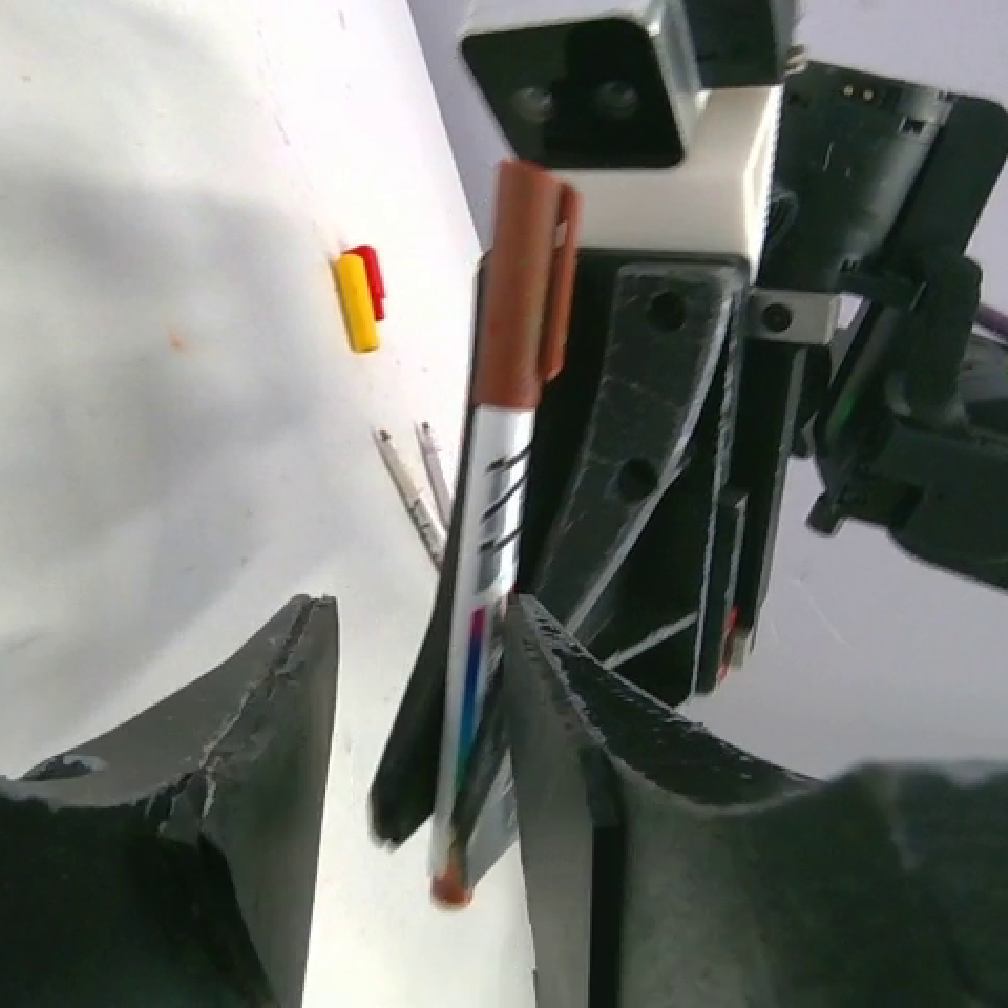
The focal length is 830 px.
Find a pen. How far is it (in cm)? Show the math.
Location: (532, 261)
Edges: (445, 903), (543, 170)
Span in the image = √((543 - 445)² + (903 - 170)²) = 740 px
Actual span ≈ 13.0 cm
Distance = focal length × actual span / span in the image = 830 × 13.0 / 740 = 14.6 cm
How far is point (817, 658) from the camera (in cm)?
65.3
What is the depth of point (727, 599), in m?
0.18
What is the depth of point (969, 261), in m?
0.21
